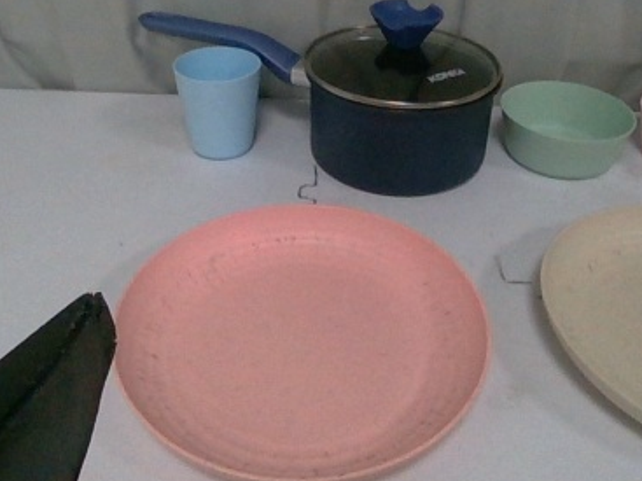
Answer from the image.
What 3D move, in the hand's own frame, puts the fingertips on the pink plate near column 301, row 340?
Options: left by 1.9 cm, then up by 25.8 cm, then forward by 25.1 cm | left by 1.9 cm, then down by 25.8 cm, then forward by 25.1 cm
left by 1.9 cm, then down by 25.8 cm, then forward by 25.1 cm

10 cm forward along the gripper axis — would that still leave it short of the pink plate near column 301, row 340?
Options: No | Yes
Yes

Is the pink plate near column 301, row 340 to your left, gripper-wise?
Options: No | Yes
Yes

